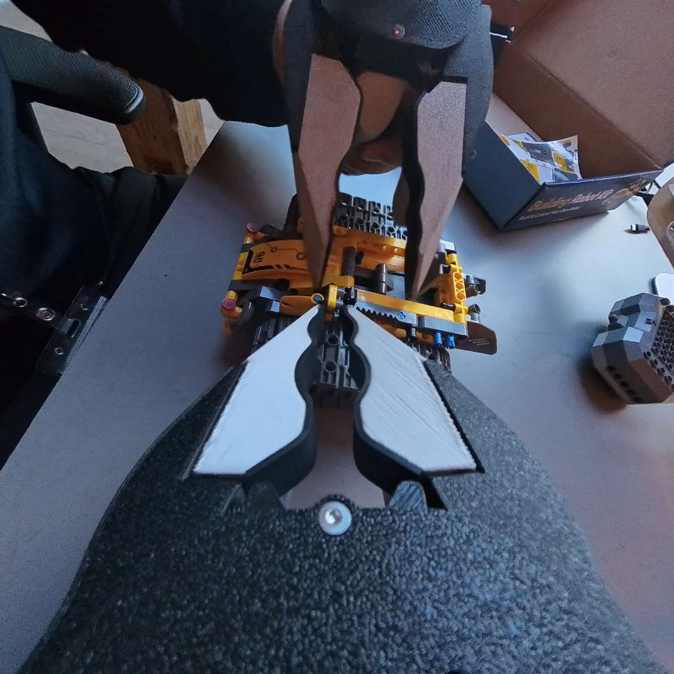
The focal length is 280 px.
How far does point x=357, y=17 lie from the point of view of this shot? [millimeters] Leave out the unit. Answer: 122
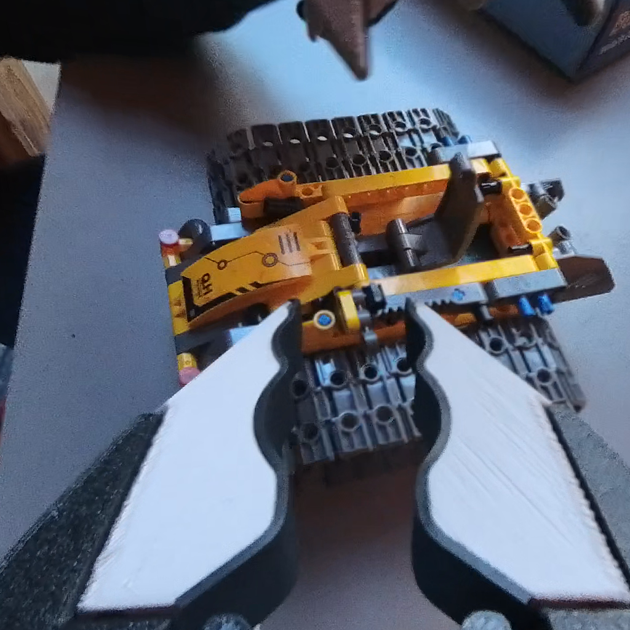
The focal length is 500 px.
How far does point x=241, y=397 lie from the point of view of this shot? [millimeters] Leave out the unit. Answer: 98
